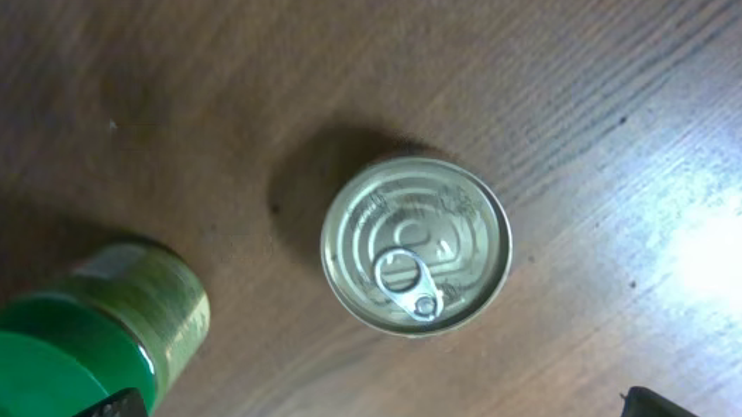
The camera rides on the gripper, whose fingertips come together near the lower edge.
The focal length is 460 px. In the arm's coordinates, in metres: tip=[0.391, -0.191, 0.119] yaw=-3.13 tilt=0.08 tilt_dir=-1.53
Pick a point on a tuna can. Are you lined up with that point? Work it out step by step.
Tuna can: pixel (417, 240)
Where the gripper would land: (389, 250)
Error right in the image ≈ 0.011 m
Error up in the image ≈ 0.004 m
Image right, in the arm's axes = (cos(yaw), sin(yaw)) = (cos(-3.13), sin(-3.13)) = (-1.000, -0.012)
Image up, in the arm's axes = (-sin(yaw), cos(yaw)) = (0.012, -1.000)
Move = error right × image right + error up × image up = 0.011 × (-1.000, -0.012) + 0.004 × (0.012, -1.000) = (-0.011, -0.004) m
Goal = tip + move = (0.391, -0.191) + (-0.011, -0.004) = (0.380, -0.195) m
Distance to move = √((-0.011)² + (-0.004)²) = 0.012 m
Lined up (within 0.02 m)? 0.012 < 0.02, so yes
